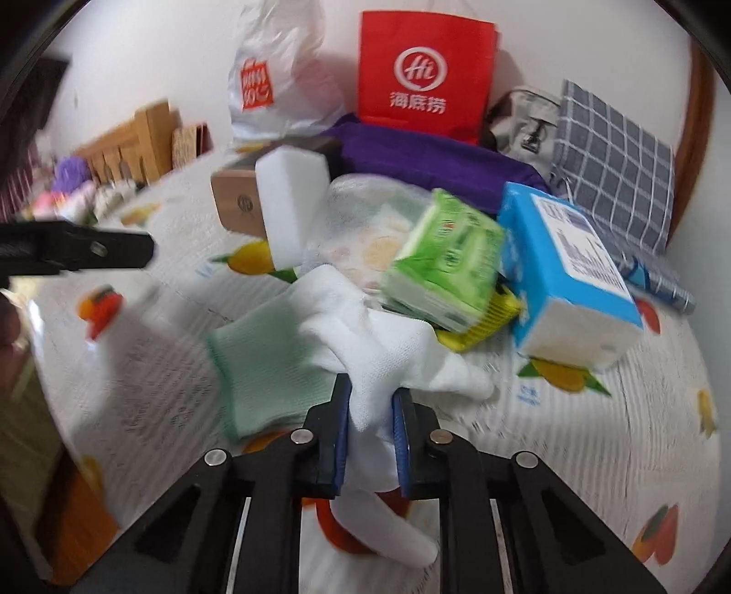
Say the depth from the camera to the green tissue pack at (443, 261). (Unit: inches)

5.3

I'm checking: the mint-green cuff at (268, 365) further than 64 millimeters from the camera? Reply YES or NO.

YES

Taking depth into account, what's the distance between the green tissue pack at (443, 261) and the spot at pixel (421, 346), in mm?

45

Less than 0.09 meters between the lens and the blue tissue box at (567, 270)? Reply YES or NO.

NO

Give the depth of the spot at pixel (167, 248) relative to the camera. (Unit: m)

0.217

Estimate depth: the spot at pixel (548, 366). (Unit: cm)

15.8

